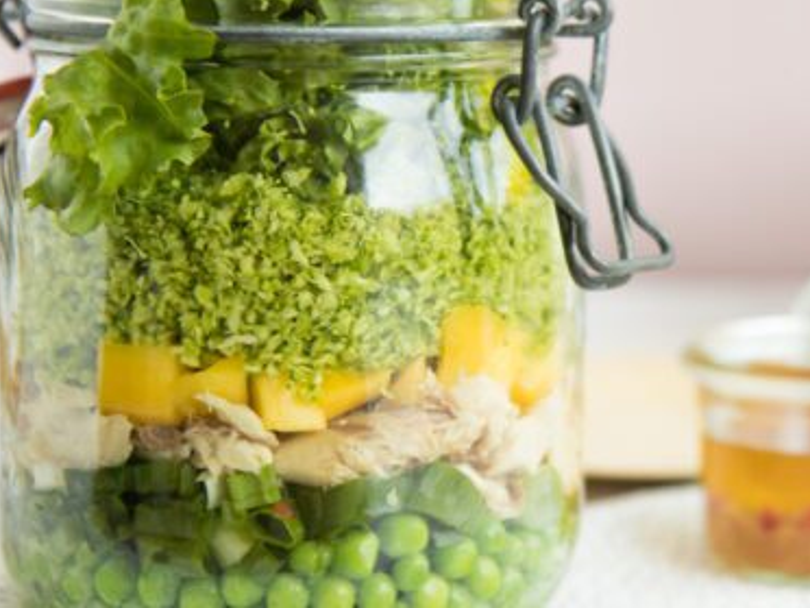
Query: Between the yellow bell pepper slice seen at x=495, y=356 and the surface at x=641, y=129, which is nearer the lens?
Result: The yellow bell pepper slice seen at x=495, y=356
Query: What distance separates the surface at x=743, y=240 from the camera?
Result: 39.1 inches
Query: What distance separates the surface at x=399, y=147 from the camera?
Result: 21.3 inches
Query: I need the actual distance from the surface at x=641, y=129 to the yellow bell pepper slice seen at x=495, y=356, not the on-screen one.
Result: 17.0 inches
